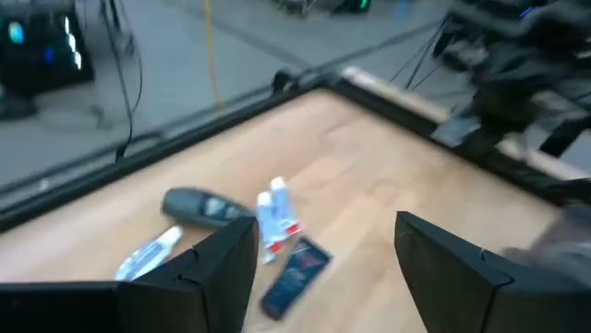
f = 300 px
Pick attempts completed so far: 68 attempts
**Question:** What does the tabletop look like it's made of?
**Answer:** The tabletop looks like it is made of light-coloured wood.

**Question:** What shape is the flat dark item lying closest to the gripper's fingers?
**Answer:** Roughly rectangular

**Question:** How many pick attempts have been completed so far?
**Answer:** So far, 68 pick attempts have been completed.

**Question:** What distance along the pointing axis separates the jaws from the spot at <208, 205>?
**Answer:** approx. 22.1cm

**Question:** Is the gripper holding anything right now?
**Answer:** No, nothing visible

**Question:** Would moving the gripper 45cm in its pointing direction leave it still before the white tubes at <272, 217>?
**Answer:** no

